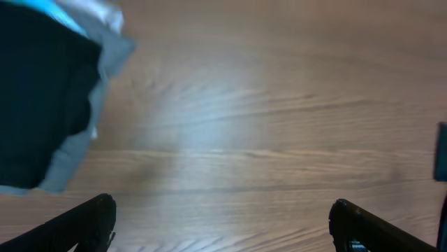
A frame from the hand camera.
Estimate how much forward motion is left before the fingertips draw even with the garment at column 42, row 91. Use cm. 17.0 cm
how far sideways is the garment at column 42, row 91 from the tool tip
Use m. left: 0.202 m
